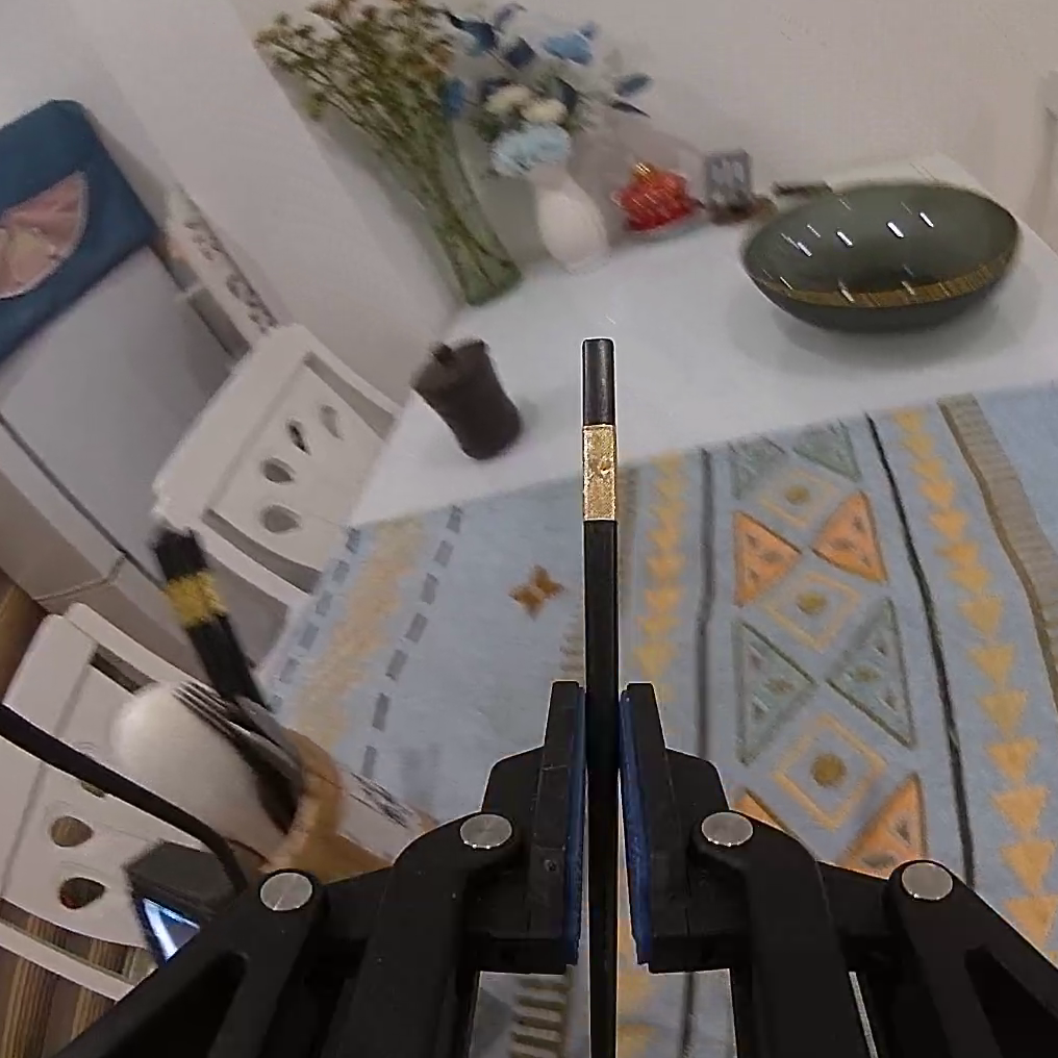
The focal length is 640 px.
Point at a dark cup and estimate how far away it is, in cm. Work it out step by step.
Location: (470, 401)
Endpoints: (434, 348), (513, 446)
Size in the image = √((513 - 434)² + (446 - 348)²) = 126 px
Actual size ≈ 12.0 cm
Depth = focal length × actual size / size in the image = 640 × 12.0 / 126 = 61.0 cm
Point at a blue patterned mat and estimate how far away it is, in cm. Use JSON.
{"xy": [842, 635], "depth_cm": 32.8}
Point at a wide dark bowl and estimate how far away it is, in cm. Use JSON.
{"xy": [879, 260], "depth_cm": 52.2}
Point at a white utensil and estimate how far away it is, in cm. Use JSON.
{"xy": [183, 755], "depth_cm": 24.7}
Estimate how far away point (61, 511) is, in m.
0.77
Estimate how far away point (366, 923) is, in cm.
6.6
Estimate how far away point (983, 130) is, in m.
0.67
